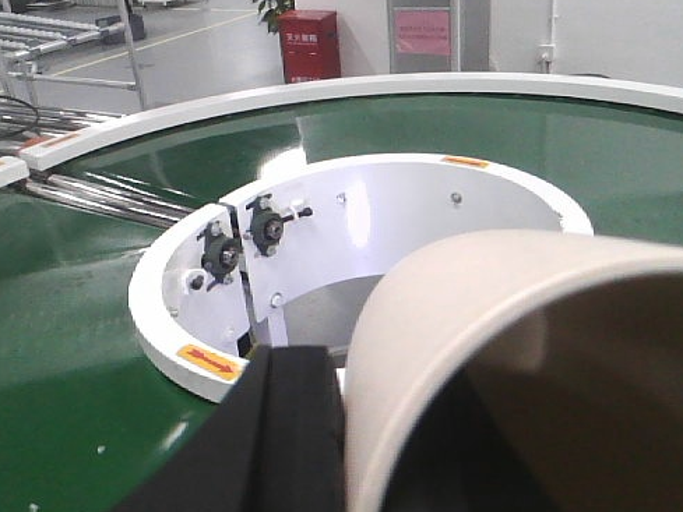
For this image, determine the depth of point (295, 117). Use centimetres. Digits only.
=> 152
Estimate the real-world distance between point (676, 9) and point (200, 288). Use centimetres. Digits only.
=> 300
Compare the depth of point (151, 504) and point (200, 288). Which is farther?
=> point (200, 288)
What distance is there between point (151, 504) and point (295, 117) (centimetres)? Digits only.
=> 148
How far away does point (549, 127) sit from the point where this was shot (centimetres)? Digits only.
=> 134
